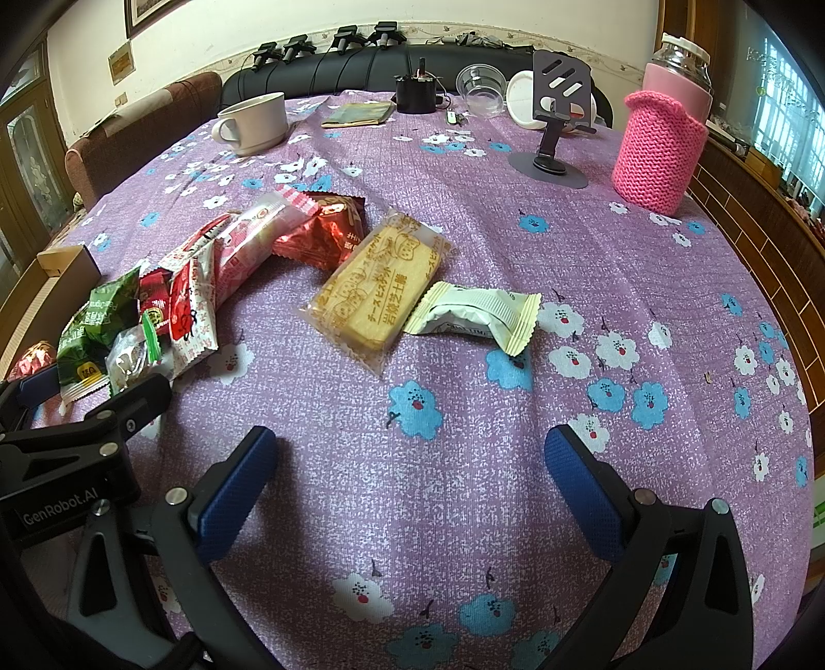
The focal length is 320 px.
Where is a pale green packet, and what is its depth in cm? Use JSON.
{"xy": [480, 315], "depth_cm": 11.7}
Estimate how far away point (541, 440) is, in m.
0.108
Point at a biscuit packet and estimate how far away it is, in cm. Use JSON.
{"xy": [382, 294], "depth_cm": 13.8}
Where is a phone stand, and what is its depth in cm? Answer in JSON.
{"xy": [557, 98], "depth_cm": 19.5}
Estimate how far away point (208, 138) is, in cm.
38.4
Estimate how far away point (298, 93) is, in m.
1.006
